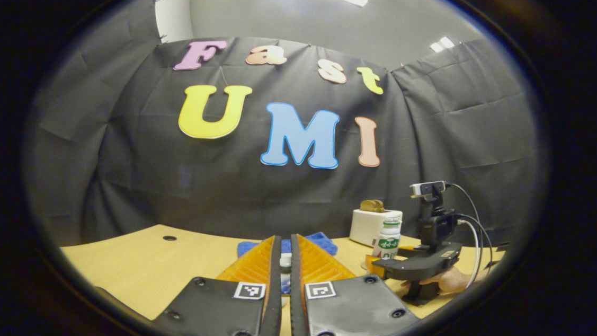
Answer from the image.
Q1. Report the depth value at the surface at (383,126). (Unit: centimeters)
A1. ~95.0 centimetres

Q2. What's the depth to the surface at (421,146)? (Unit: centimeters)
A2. ~87.1 centimetres

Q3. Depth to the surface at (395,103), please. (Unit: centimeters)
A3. ~98.8 centimetres

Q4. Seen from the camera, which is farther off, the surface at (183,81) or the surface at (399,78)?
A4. The surface at (399,78)

